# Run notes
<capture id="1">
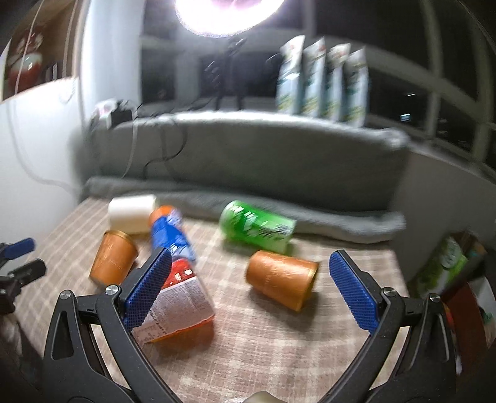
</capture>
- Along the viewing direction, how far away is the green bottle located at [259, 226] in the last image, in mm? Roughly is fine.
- 300 millimetres
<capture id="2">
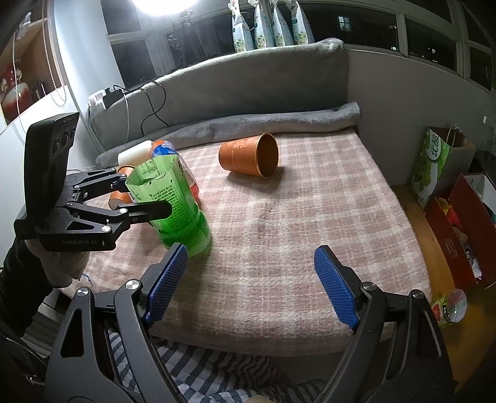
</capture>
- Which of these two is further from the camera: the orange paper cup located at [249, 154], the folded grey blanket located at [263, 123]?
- The folded grey blanket
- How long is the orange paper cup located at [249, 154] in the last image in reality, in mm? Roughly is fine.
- 103 millimetres
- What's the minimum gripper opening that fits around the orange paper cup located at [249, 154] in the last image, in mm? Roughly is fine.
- 63 millimetres
